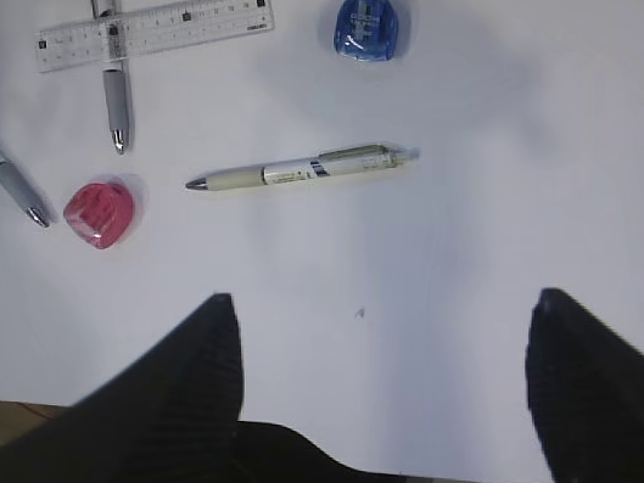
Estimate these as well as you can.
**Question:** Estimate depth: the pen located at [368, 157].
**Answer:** 14.3 in

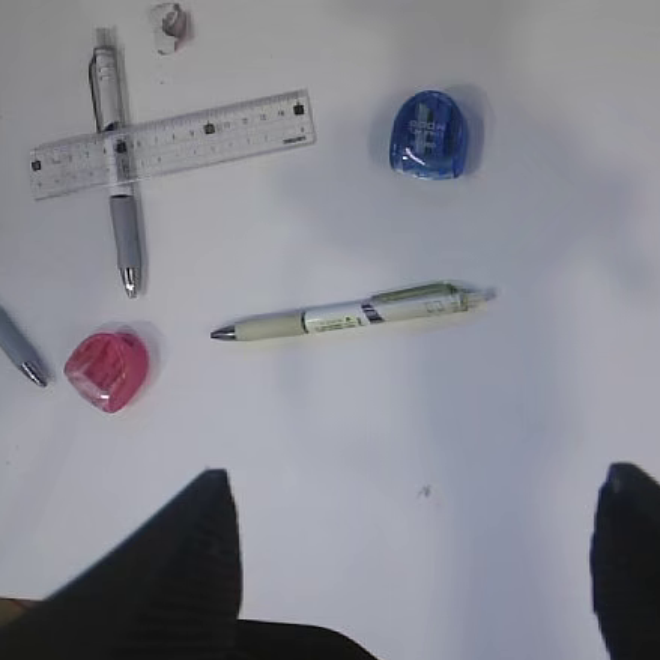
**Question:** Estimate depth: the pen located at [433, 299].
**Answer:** 14.3 in

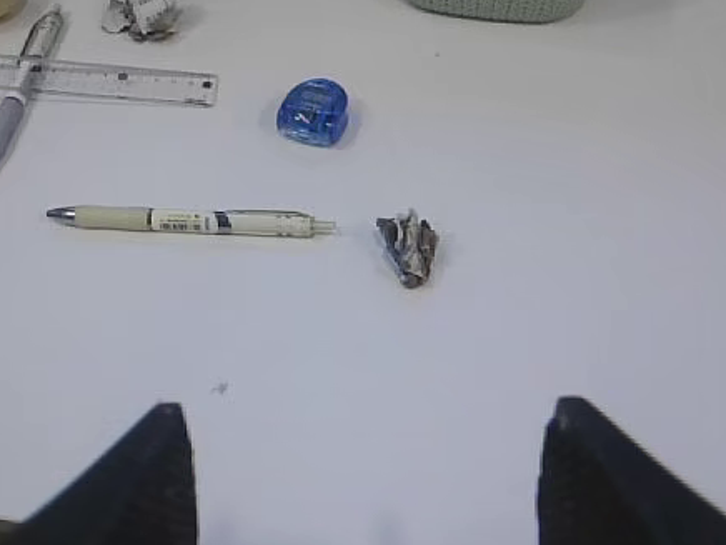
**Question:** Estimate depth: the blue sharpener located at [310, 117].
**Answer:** 17.9 in

